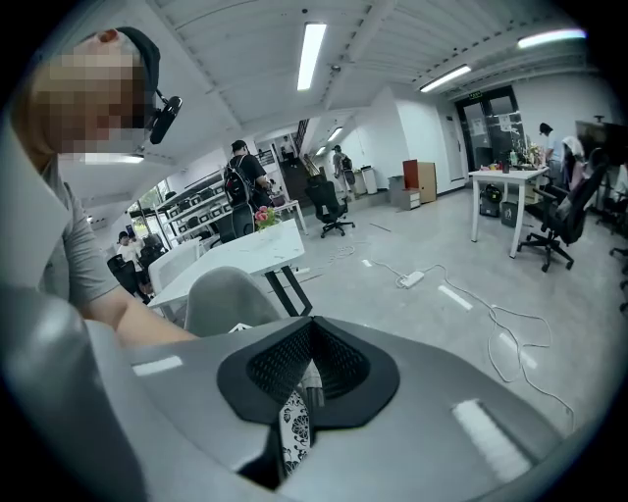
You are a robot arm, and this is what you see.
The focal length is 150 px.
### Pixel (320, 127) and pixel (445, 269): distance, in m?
4.72

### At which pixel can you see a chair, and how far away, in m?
(226, 294), 0.37 meters

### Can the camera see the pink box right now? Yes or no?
No

